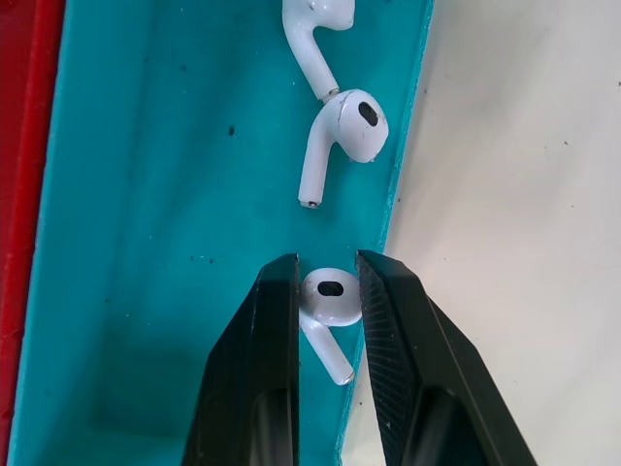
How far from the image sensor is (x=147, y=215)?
0.363ft

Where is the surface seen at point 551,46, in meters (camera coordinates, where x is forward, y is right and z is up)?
(0.122, 0.080, 0.060)

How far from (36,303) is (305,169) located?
0.070 meters

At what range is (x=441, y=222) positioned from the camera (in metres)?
0.126

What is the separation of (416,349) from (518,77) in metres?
0.105

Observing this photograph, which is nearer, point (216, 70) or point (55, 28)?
point (55, 28)

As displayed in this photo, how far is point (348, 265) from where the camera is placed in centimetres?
11.3

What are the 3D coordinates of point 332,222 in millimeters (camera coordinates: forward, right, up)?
(113, 8, 3)

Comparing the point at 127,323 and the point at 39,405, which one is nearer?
the point at 39,405

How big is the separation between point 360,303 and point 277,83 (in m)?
0.065

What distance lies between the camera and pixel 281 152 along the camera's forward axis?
0.111 meters

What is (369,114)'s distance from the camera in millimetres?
98

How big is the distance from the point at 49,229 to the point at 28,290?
14mm

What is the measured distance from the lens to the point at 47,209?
7.6cm

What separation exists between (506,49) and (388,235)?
0.070 m

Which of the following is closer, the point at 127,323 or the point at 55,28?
the point at 55,28

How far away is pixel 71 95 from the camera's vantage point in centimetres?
7.5

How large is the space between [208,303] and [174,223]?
0.085 feet

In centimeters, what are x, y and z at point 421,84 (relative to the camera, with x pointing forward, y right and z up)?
(11.9, 3.7, 4.6)

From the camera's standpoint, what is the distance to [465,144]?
0.407 ft

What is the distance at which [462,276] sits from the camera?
129 mm
